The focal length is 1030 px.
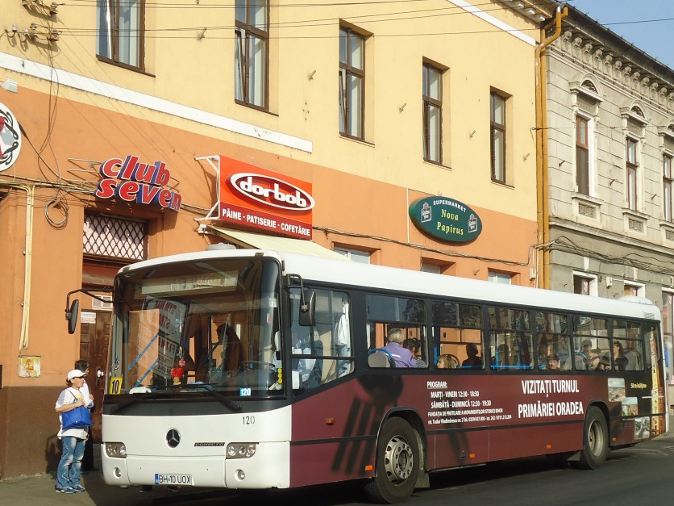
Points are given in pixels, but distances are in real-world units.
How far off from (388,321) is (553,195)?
15826mm

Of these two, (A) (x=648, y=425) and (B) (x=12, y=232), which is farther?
(A) (x=648, y=425)

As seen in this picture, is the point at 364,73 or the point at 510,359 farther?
the point at 364,73

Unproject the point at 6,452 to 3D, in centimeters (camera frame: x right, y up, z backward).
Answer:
(-437, -263, -1363)

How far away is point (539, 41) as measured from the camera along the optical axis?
27398 millimetres

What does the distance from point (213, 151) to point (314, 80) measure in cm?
340

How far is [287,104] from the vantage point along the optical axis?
19.1 meters

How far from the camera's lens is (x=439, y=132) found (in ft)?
77.9

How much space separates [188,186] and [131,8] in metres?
2.93

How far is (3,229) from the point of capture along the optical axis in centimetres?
1405

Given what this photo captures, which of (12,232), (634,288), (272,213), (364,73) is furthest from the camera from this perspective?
(634,288)

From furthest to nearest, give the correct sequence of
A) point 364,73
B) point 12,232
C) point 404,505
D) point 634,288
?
1. point 634,288
2. point 364,73
3. point 12,232
4. point 404,505

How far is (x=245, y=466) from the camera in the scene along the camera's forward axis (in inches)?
405

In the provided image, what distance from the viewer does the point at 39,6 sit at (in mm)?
14598

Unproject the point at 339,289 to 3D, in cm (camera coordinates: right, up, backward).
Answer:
(2, -41, -1168)

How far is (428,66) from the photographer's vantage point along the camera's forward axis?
2361 centimetres

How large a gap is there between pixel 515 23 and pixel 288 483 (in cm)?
1868

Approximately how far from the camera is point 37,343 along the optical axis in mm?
14166

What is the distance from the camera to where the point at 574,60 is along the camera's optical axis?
28.6 metres

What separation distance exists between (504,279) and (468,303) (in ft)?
39.1

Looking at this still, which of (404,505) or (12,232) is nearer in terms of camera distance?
(404,505)

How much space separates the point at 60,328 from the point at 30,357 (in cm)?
67

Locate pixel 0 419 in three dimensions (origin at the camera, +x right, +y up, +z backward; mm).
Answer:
(-4467, -2206, -13717)
